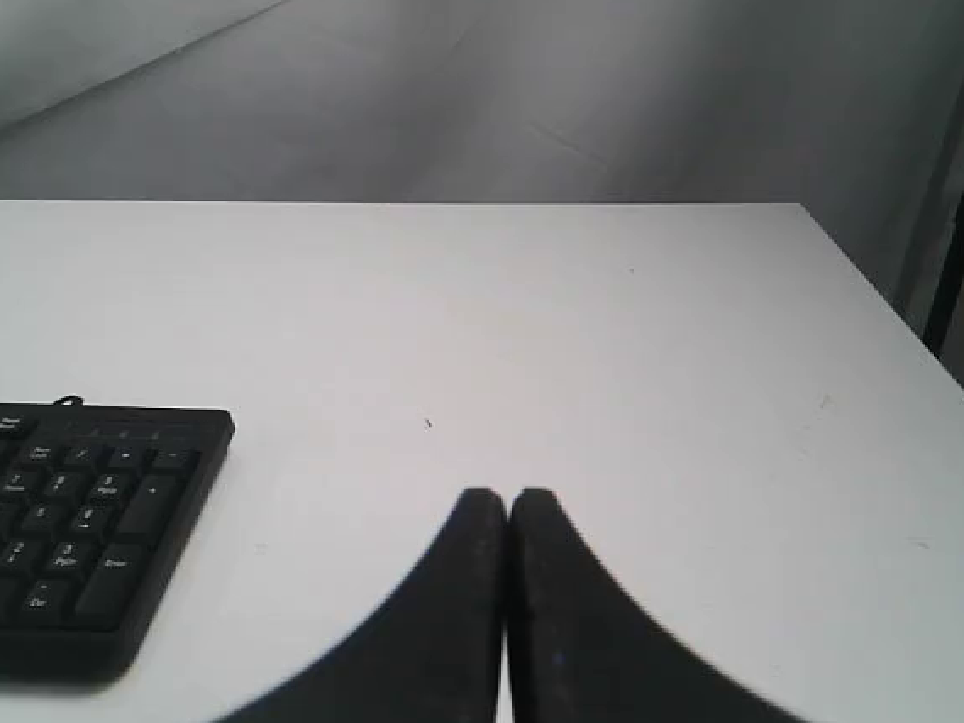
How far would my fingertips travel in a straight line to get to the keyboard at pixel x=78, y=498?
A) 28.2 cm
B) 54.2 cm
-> A
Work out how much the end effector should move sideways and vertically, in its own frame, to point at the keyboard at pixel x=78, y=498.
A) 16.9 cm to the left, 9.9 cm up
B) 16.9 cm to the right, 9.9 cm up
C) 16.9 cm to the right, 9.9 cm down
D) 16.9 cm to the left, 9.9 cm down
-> D
